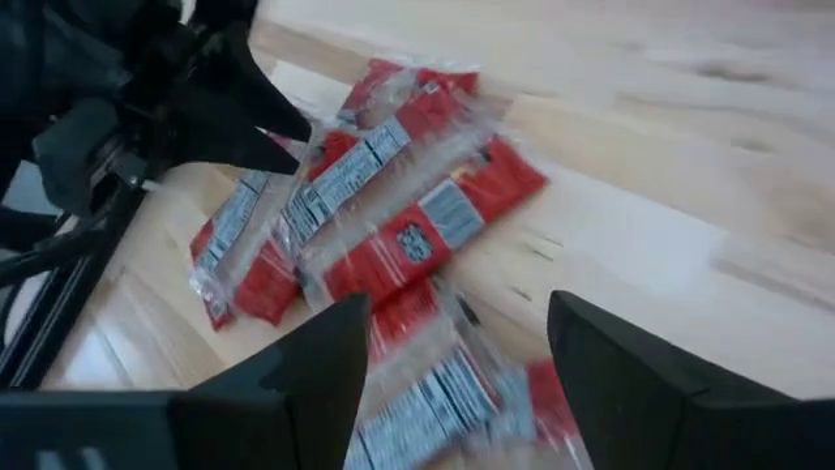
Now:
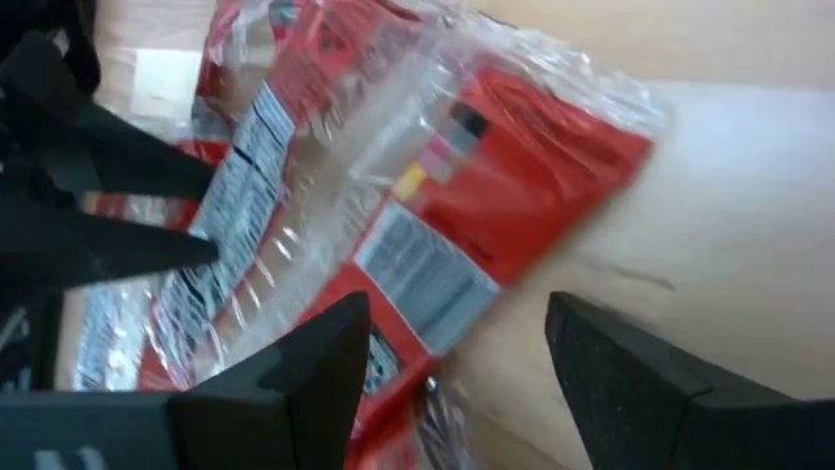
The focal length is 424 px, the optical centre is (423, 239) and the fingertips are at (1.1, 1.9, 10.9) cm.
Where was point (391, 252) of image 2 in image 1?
[439, 200]
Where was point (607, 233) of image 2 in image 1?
[530, 215]
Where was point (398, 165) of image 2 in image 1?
[454, 166]
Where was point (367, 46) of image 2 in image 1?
[450, 117]
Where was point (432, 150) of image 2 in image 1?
[470, 163]
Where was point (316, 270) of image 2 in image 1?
[395, 205]
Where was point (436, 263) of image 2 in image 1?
[460, 207]
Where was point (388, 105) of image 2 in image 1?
[455, 141]
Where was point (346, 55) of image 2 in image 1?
[440, 117]
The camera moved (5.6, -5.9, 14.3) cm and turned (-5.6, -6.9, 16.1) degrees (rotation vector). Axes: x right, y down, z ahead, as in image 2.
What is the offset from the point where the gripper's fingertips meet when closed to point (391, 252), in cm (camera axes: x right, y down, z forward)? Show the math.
In image 1: (439, 200)
Lens distortion: small
With the camera's turn undone = (439, 200) rotated by (5.6, 6.9, -16.1) degrees = (473, 147)
Disparity in y = 147 - 252 = -105 px
Pixels from centre = 147 - 239 = -92 px
Depth = (focal length * move down - pixels from centre * move ahead) / disparity = (424 * (-5.9) - (-92) * 14.3) / (-105) = (-2501.6 - (-1315.6)) / (-105) = -1186 / (-105) = 11.3 cm
Right of the camera = (x - centre x) * depth / focal length = (391 - 423) * 11.3 / 424 = -0.9 cm
Down from the camera = (y - centre y) * depth / focal length = (252 - 239) * 11.3 / 424 = 0.3 cm
Offset = (right, down, depth) - fingertips = (-0.9, 0.3, 11.3) - (1.1, 1.9, 10.9) = (-2.0, -1.6, 0.4) cm
Would closing now pinch that exact spot? maybe
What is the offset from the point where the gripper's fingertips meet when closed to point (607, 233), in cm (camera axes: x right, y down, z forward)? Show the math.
In image 1: (530, 215)
Lens distortion: small
With the camera's turn undone = (530, 215) rotated by (5.6, 6.9, -16.1) degrees = (570, 134)
Disparity in y = 134 - 233 = -99 px
Pixels from centre = 134 - 239 = -105 px
Depth = (focal length * move down - pixels from centre * move ahead) / disparity = (424 * (-5.9) - (-105) * 14.3) / (-99) = (-2501.6 - (-1501.5)) / (-99) = -1000.1 / (-99) = 10.1 cm
Right of the camera = (x - centre x) * depth / focal length = (607 - 423) * 10.1 / 424 = 4.4 cm
Down from the camera = (y - centre y) * depth / focal length = (233 - 239) * 10.1 / 424 = -0.1 cm
Offset = (right, down, depth) - fingertips = (4.4, -0.1, 10.1) - (1.1, 1.9, 10.9) = (3.3, -2.0, -0.8) cm
Would closing now pinch that exact spot? no
